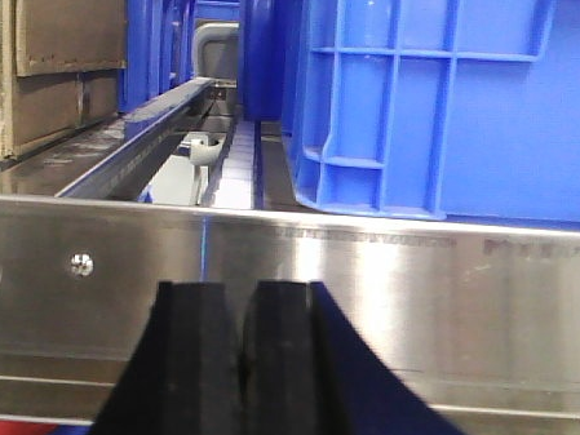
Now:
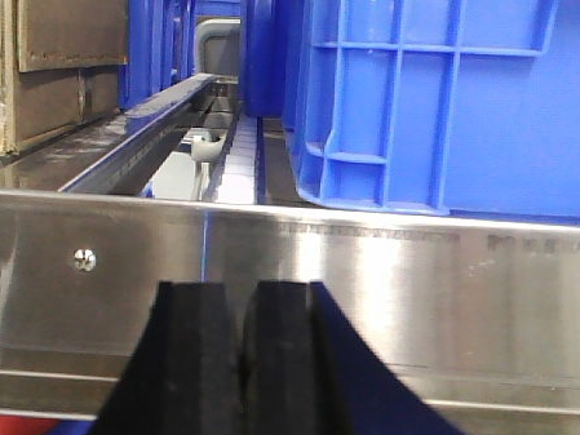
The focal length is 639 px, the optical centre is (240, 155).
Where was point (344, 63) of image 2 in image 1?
[341, 68]
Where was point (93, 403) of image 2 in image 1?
[90, 408]
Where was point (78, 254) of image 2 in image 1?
[75, 259]
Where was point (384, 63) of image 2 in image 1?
[381, 68]
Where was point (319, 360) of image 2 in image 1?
on the gripper
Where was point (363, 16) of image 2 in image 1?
[360, 21]
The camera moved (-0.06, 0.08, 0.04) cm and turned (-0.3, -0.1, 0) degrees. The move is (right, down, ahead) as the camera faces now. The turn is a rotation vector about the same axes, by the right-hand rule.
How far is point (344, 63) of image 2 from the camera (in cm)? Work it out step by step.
Same point in image 1: (341, 68)
Lens distortion: small
Without the rotation = (341, 68) rotated by (0.3, 0.1, 0) degrees = (342, 65)
Disparity in x = 342 - 344 = -2 px, too small to triangulate
Depth by eye: about 29.7 cm
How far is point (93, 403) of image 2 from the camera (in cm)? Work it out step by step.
Same point in image 1: (90, 408)
Lens distortion: small
Without the rotation = (90, 408) rotated by (0.3, 0.1, 0) degrees = (91, 404)
Disparity in x = 91 - 93 = -2 px, too small to triangulate
Depth by eye: about 26.4 cm
